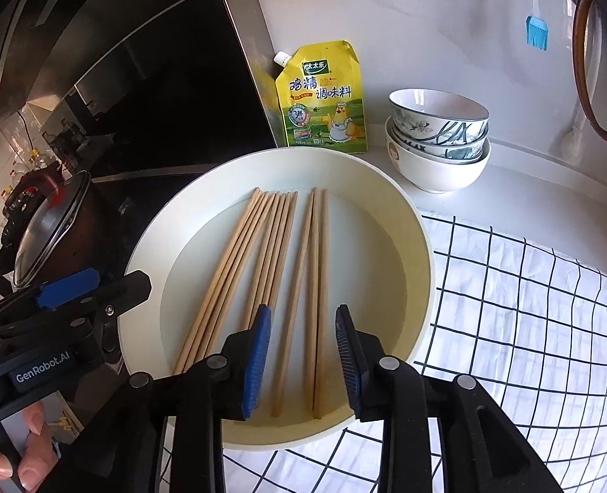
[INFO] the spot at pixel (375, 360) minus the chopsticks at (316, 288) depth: -0.155 m
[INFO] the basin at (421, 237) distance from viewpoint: 0.185 m
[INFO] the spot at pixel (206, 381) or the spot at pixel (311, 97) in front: The spot at pixel (206, 381)
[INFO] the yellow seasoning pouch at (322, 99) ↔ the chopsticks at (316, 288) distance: 0.271 m
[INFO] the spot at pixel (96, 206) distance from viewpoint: 0.245 m
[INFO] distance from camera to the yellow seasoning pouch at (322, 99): 0.332 m
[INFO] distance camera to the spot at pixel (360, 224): 0.266 m
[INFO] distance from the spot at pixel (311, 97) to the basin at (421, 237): 0.267 m
